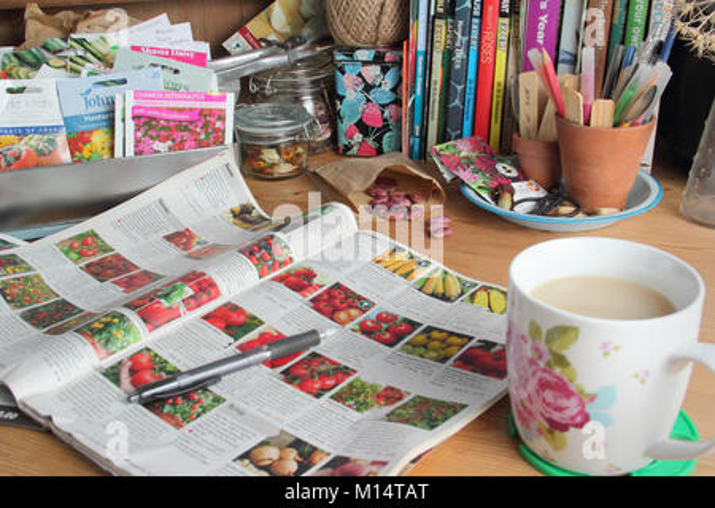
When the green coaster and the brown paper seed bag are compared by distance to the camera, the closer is the green coaster.
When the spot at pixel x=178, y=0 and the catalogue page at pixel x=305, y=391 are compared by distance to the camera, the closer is the catalogue page at pixel x=305, y=391.
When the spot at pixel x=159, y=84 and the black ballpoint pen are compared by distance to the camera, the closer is the black ballpoint pen.
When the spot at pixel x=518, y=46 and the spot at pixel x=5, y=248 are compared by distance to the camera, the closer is the spot at pixel x=5, y=248.
